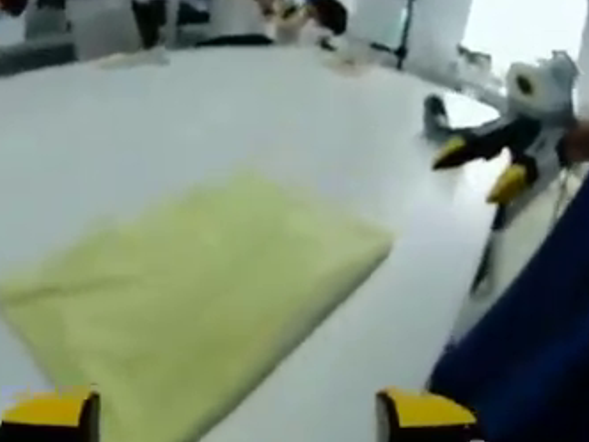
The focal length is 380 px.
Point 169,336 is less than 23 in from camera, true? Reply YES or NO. YES
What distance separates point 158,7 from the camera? 95 in
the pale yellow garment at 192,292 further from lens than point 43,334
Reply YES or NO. YES
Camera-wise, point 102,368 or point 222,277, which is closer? Point 102,368
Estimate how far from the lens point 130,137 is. 22 in
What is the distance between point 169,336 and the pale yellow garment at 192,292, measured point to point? 2 in
